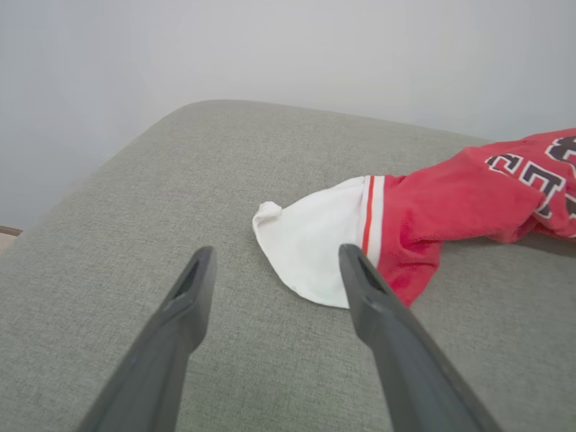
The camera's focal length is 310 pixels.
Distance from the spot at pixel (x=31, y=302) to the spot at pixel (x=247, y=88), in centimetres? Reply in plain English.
Somewhere around 54.3 centimeters.
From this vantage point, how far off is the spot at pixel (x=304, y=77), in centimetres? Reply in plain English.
Depth: 59.3 centimeters.
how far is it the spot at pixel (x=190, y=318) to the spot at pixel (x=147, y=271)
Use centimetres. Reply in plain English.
Straight line: 17.7 centimeters.
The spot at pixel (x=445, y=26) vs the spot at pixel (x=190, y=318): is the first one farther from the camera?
yep
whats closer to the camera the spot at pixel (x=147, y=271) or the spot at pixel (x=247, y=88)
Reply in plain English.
The spot at pixel (x=147, y=271) is nearer.
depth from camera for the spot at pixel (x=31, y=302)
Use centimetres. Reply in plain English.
I'd say 21.4 centimeters.
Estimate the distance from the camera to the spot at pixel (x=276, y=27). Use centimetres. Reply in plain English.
The depth is 54.4 centimeters.
